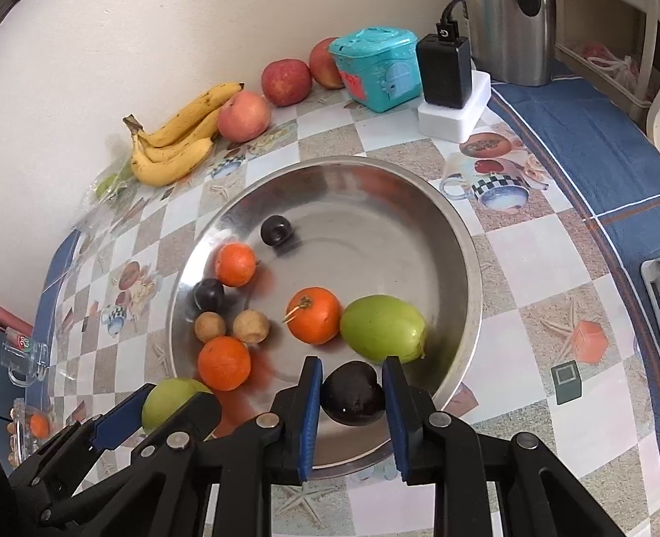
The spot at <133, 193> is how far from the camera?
45.9 cm.
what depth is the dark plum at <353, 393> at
10.7 cm.
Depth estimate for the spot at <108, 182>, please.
46.9 cm.
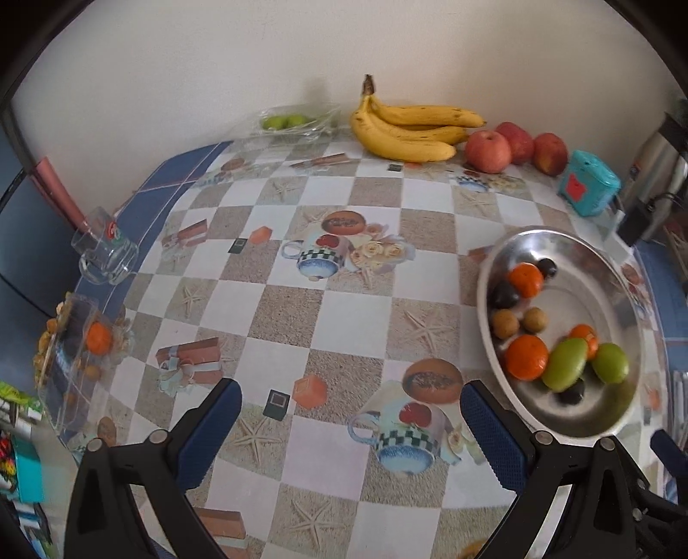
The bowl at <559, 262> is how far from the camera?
24.2 cm.
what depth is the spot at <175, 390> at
22.6 cm.
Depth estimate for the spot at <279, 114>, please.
42.8 cm.
